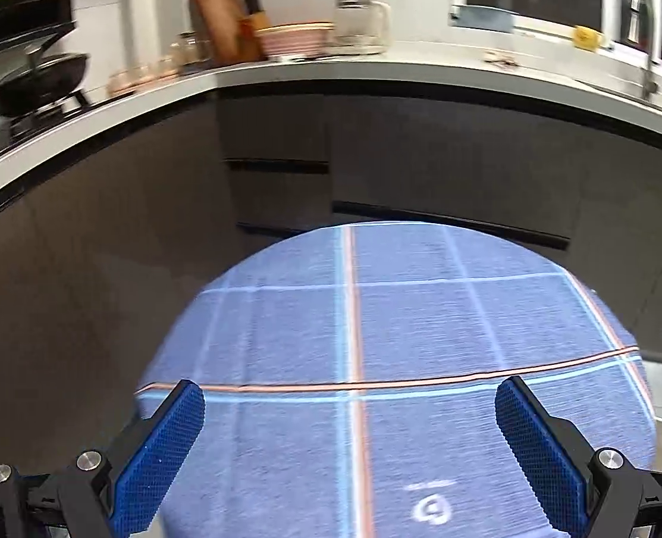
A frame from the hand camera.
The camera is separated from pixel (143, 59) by 113.6 centimetres.
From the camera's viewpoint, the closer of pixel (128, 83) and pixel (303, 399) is pixel (303, 399).
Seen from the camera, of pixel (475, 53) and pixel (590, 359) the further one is pixel (475, 53).
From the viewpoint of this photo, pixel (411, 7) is 108.5 centimetres away.
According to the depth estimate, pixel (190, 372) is 35.6 centimetres from the camera.
